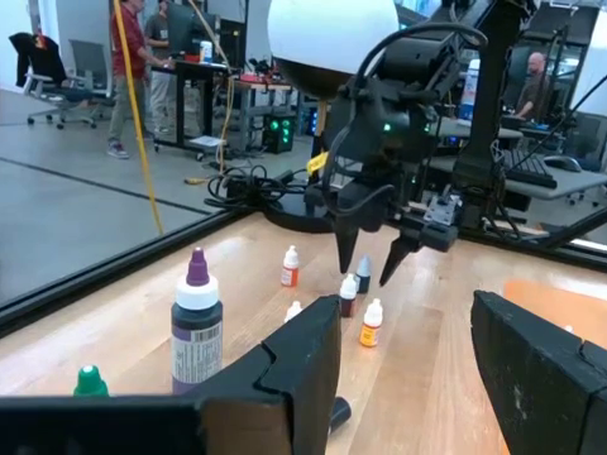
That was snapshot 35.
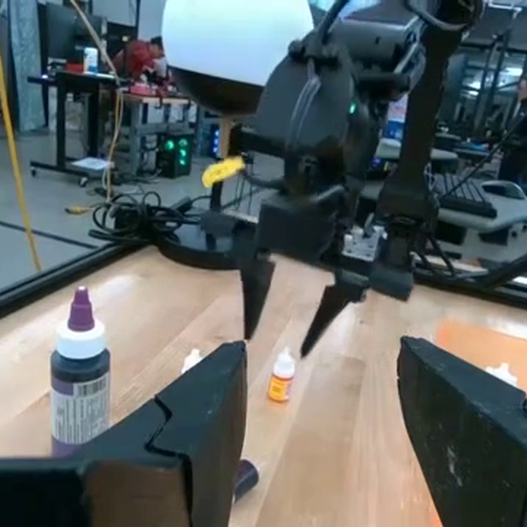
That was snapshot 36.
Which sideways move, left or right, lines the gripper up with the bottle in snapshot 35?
Left
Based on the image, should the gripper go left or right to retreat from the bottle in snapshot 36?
Right
